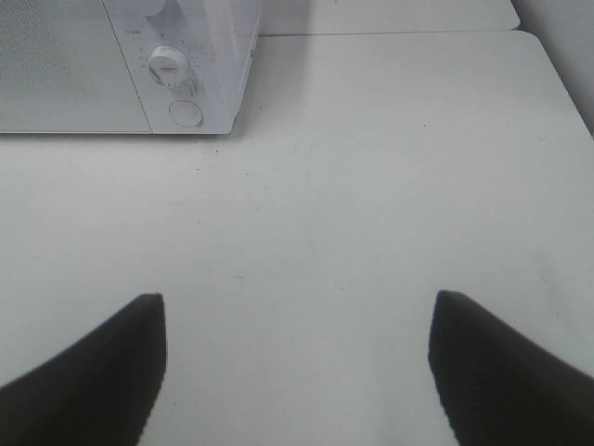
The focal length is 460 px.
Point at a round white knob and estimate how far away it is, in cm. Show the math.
Location: (170, 69)
Edges: (153, 77), (185, 54)
Span in the image = sqrt((185 - 153)^2 + (77 - 54)^2) = 39 px
True span ≈ 3.9 cm
Depth = focal length * true span / span in the image = 460 * 3.9 / 39 = 46.0 cm
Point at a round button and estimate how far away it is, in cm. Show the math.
Location: (184, 111)
Edges: (170, 113), (202, 113)
Span in the image = 202 - 170 = 32 px
True span ≈ 3.6 cm
Depth = focal length * true span / span in the image = 460 * 3.6 / 32 = 51.8 cm
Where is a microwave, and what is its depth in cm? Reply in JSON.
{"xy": [89, 65], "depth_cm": 47.5}
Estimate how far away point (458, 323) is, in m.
0.102
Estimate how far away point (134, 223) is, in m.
0.468
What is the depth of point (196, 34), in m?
0.439
